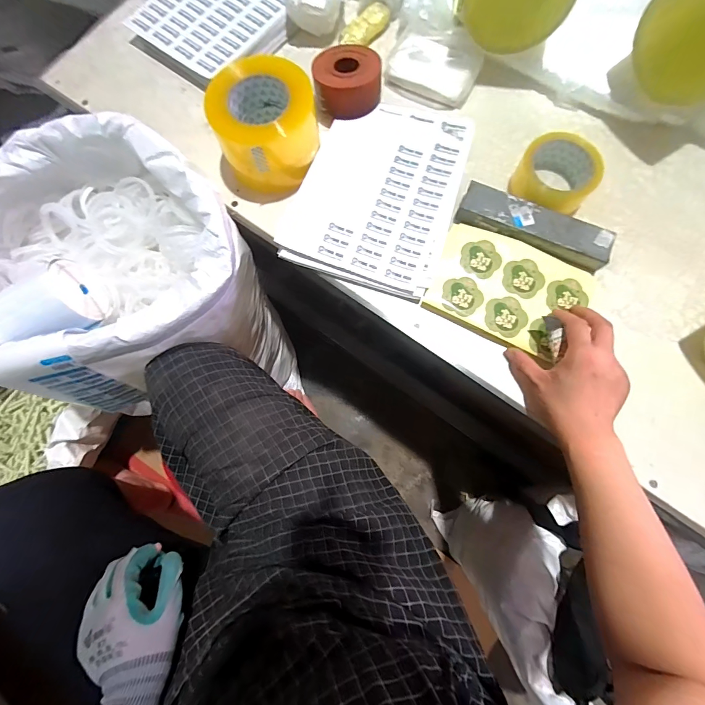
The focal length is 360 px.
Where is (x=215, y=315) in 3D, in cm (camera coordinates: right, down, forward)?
(-19.2, -5.2, 50.4)

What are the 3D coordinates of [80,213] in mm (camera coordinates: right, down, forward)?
(-414, -212, 546)

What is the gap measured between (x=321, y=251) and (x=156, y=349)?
0.854 feet

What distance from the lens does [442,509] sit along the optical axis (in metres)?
0.903

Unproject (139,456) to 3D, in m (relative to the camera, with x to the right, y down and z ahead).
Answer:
(-0.551, 0.269, 0.928)

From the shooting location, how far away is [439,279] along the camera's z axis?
0.471 m

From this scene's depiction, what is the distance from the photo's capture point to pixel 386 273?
18.78 inches

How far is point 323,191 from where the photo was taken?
1.652 feet

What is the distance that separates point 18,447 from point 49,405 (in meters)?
0.139

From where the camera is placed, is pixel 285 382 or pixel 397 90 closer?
pixel 397 90

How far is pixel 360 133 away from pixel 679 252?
0.481 metres

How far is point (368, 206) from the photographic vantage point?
0.501 meters

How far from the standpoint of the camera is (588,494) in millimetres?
362

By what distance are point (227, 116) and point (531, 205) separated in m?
0.412

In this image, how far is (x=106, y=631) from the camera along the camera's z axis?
36.3 centimetres

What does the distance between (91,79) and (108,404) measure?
1.744ft

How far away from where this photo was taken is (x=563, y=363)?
401mm

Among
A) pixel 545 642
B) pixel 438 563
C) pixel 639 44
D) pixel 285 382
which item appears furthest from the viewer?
pixel 285 382

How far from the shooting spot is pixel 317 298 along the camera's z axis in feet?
3.851

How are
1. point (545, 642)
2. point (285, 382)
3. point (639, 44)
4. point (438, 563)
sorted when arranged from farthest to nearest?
point (285, 382) → point (545, 642) → point (639, 44) → point (438, 563)

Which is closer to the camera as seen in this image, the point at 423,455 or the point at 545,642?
the point at 545,642

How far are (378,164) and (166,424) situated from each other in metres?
0.472
